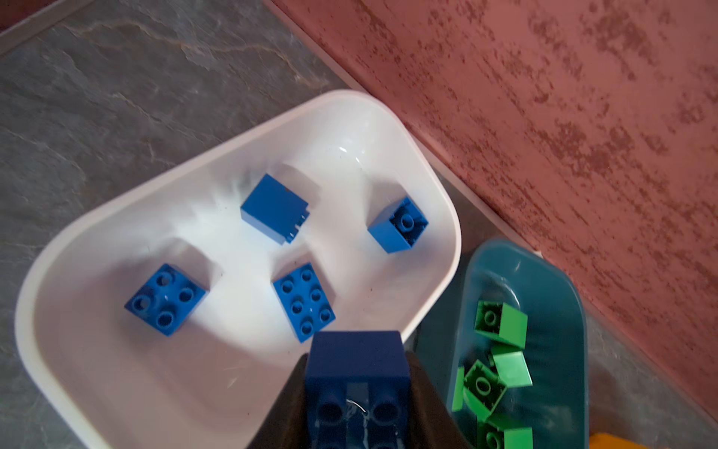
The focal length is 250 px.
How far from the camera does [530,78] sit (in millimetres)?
213

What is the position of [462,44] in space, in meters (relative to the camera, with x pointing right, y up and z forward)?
(0.093, 0.145, 0.220)

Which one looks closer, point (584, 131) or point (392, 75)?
point (584, 131)

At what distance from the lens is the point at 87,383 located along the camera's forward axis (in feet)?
0.380

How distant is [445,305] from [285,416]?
18.1 centimetres

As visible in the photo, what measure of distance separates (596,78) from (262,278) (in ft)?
0.971

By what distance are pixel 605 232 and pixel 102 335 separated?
0.454m

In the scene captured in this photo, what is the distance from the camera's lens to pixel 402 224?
218 mm

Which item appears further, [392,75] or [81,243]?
[392,75]

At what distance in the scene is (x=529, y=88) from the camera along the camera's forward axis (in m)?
0.219

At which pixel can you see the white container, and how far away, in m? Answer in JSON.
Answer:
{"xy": [344, 202], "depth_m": 0.243}

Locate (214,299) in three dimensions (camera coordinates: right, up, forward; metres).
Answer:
(-0.105, -0.053, 0.188)

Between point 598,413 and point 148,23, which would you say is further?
point 598,413

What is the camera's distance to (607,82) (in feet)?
0.623

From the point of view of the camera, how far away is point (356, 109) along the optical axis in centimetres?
20.2

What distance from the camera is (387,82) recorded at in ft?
0.943

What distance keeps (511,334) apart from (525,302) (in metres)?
0.064

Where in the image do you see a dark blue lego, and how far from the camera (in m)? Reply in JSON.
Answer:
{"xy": [357, 350], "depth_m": 0.081}

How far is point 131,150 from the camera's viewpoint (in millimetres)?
187
